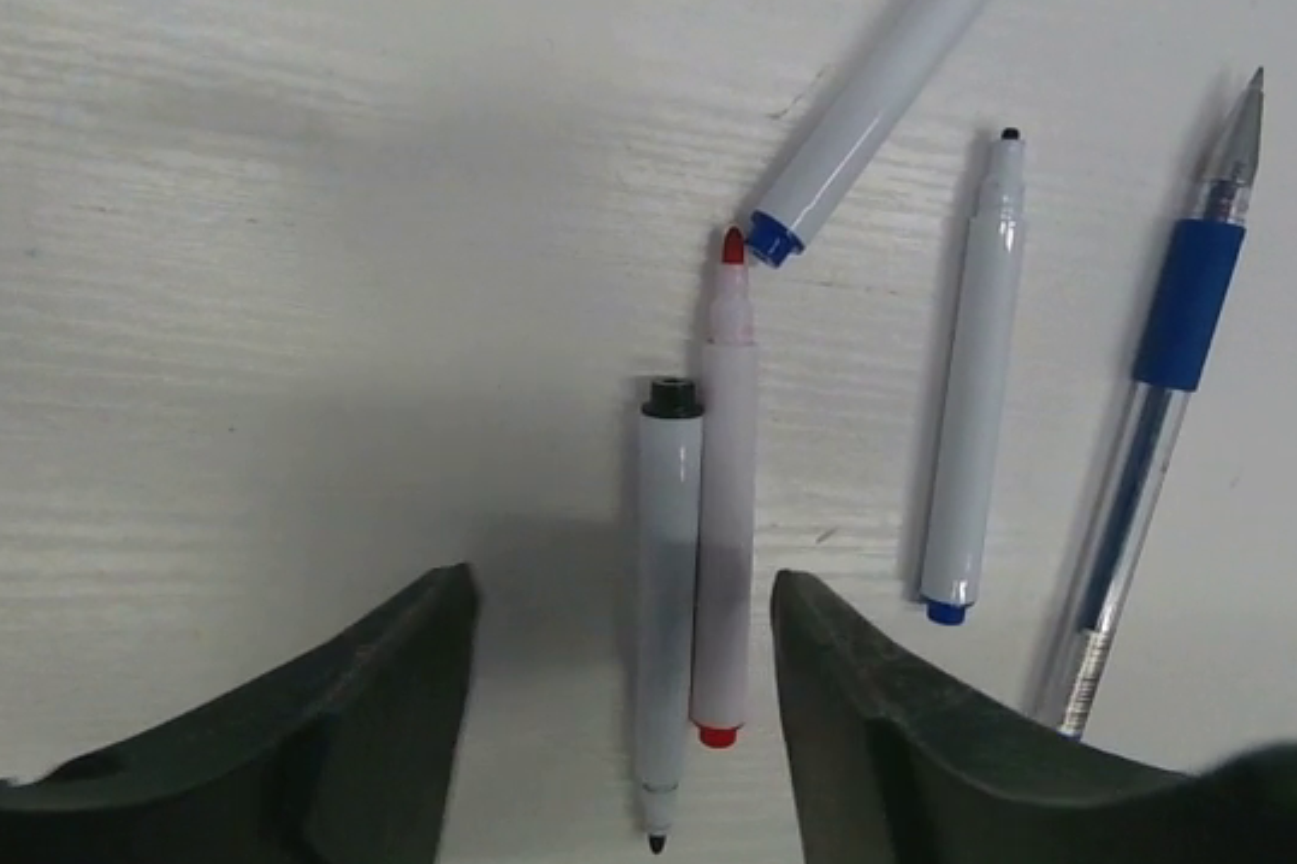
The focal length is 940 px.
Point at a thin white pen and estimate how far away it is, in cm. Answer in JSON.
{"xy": [997, 232], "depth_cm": 15.6}
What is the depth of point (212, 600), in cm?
14.6
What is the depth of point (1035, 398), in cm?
16.8
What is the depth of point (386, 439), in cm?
14.5
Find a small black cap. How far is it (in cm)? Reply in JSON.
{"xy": [670, 400], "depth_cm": 14.7}
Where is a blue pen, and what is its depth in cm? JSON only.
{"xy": [1206, 244], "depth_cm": 15.9}
